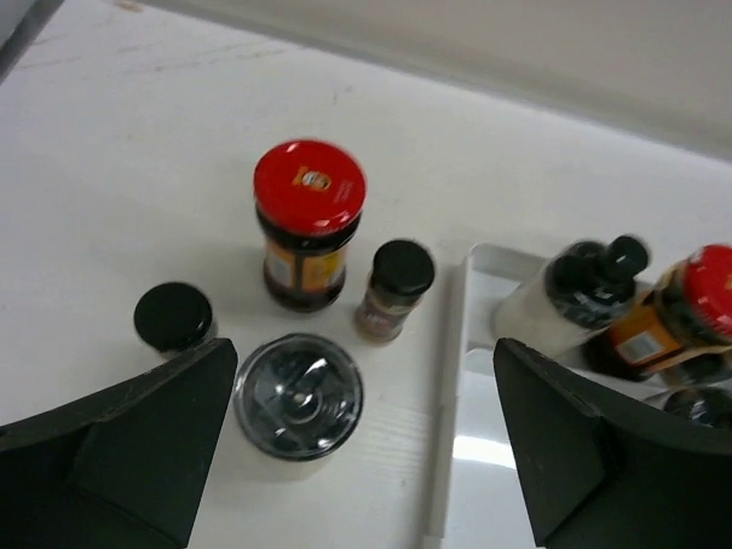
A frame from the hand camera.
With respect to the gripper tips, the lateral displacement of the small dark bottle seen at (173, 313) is 108 mm to the left.
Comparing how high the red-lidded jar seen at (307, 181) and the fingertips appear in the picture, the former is higher.
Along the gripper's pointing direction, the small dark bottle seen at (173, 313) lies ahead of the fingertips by 75 mm.
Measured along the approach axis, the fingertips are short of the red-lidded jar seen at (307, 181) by 143 mm.
